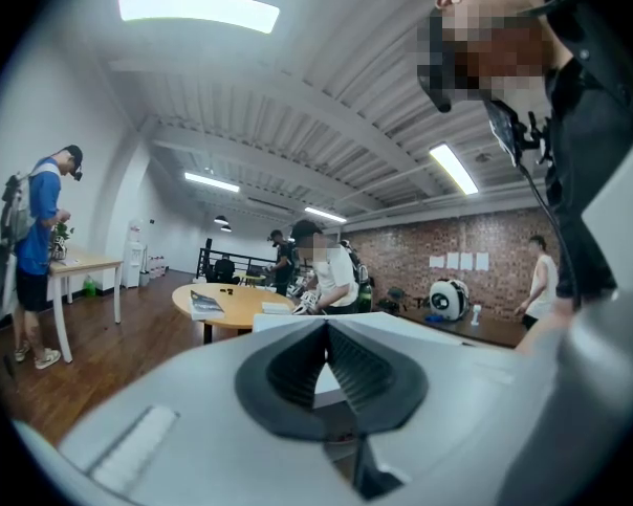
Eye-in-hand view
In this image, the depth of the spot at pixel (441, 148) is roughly 1.05 m.
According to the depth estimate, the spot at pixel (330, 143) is 2.08 m from the camera.
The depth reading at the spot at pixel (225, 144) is 2.14 m.
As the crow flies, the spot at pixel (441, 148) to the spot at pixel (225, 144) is 3.05 m.
